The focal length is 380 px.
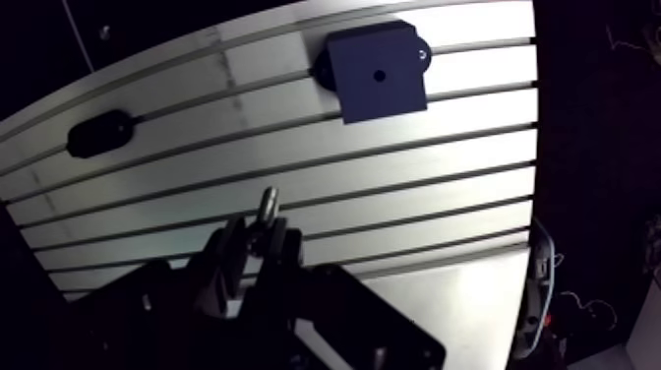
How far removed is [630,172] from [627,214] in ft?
0.889

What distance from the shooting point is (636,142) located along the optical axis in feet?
4.573

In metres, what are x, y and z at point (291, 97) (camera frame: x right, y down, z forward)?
(-0.036, -0.101, 0.382)

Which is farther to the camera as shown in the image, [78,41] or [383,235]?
[78,41]

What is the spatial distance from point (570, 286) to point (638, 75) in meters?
1.270

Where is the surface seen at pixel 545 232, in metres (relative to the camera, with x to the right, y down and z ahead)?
(0.315, 0.054, 0.476)

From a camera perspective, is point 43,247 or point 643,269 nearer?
point 43,247

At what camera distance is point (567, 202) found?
1.584m

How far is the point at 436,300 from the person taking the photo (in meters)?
0.519

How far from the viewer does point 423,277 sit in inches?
19.53

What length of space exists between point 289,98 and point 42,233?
47.3 centimetres

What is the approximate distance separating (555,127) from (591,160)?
30.7cm

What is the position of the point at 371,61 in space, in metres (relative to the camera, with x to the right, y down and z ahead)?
(0.037, -0.109, 0.293)

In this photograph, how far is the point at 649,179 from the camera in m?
1.484

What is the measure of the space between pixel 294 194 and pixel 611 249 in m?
2.151

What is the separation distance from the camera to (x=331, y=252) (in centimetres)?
48.5

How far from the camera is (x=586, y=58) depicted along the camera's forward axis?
1.228m

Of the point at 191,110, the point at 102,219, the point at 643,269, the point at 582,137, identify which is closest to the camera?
the point at 191,110

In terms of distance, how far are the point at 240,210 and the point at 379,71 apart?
24.6 cm

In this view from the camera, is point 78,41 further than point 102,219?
Yes

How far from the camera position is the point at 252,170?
0.427m

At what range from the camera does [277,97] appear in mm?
382

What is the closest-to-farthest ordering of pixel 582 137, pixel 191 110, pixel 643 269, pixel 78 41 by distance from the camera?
pixel 191 110, pixel 78 41, pixel 582 137, pixel 643 269
